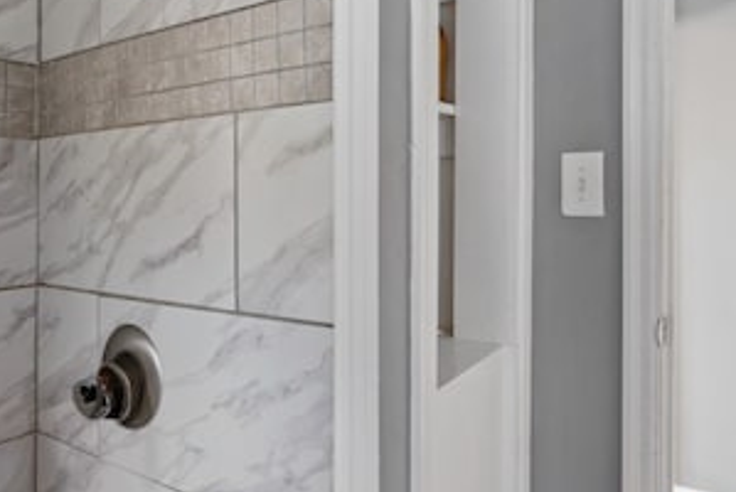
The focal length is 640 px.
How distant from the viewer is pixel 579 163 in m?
1.10

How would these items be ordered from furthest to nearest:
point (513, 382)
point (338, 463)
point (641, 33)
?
point (513, 382) > point (641, 33) > point (338, 463)

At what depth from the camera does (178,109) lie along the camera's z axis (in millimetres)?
968

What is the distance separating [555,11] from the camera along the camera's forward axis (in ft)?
3.54

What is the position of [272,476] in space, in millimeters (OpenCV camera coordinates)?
(-117, 286, 906)

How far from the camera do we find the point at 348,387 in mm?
776

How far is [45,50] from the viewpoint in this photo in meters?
1.21

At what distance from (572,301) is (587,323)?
0.04 meters

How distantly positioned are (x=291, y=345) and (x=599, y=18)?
2.43 feet

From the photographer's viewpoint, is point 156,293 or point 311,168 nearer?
point 311,168

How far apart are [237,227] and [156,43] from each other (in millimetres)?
346

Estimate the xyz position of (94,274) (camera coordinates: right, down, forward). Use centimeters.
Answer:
(-45, 4, 114)

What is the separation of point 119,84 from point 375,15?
1.80 feet

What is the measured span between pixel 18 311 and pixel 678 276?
2059 mm

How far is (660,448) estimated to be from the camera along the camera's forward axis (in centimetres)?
109

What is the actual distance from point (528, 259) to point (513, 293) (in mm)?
68

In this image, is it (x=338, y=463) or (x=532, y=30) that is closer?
(x=338, y=463)

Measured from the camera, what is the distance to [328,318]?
0.81 meters

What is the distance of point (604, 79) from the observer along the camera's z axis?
1.05m

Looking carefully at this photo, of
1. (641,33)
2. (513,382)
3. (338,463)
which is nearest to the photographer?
(338,463)

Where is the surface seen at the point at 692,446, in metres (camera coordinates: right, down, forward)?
(1.19, 0.71, 2.38)

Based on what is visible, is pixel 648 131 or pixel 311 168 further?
pixel 648 131

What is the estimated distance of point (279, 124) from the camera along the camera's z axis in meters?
0.83
